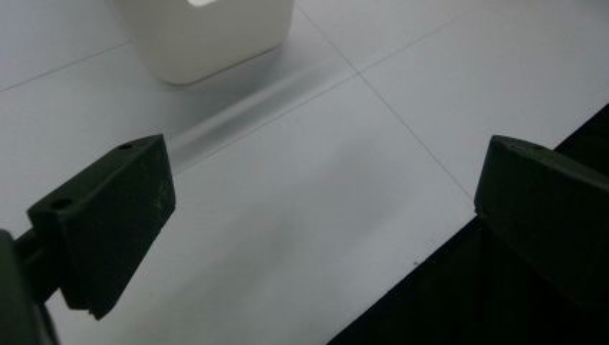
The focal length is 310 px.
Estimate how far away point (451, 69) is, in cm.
20.7
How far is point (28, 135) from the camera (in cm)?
15.9
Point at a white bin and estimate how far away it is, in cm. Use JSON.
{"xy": [196, 36], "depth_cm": 15.0}
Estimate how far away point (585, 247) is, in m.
0.06
